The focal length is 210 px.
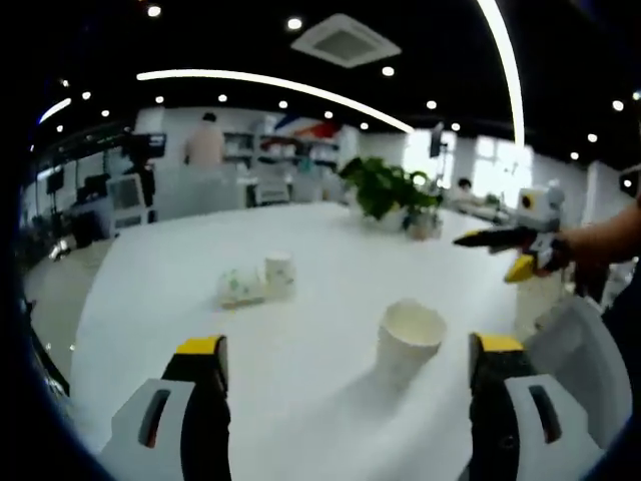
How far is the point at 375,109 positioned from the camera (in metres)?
4.309

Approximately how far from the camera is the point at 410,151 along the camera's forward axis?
5428 millimetres

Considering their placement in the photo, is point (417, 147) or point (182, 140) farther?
point (417, 147)

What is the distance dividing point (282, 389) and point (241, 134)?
5.497 m

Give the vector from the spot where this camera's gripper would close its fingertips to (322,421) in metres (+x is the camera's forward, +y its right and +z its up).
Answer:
(0.048, -0.020, -0.139)

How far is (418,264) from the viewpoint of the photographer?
60.1cm

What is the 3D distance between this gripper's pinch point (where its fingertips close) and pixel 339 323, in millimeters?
228

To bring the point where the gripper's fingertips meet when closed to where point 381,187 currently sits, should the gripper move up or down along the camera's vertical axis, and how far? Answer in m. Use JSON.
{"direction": "up", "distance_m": 0.263}

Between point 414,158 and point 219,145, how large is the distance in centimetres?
503.2

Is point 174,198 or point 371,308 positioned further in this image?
point 174,198

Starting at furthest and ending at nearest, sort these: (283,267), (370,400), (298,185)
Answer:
(298,185) > (283,267) > (370,400)

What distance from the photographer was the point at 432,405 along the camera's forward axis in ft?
0.627

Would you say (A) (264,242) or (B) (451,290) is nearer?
(B) (451,290)

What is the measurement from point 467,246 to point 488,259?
54.0 centimetres

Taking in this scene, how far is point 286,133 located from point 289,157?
71.5 cm

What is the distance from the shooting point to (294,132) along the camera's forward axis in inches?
203.98

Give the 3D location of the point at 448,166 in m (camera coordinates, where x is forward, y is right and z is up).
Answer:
(4.871, 2.786, 2.097)

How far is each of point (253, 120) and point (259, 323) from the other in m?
5.608

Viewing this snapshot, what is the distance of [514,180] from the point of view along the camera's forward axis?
370.3 cm

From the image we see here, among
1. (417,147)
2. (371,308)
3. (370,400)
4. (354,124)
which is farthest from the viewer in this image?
(354,124)

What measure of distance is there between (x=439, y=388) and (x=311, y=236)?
0.612 metres

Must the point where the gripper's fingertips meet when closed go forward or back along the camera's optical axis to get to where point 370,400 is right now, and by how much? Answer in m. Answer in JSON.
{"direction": "forward", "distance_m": 0.080}

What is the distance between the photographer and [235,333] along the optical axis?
279 mm

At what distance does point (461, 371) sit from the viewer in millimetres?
240

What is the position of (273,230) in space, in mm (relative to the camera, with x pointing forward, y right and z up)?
(757, -254, 56)

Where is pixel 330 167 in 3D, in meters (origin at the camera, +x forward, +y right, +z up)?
(5.954, -0.372, 2.294)

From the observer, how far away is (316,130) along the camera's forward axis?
18.254 ft
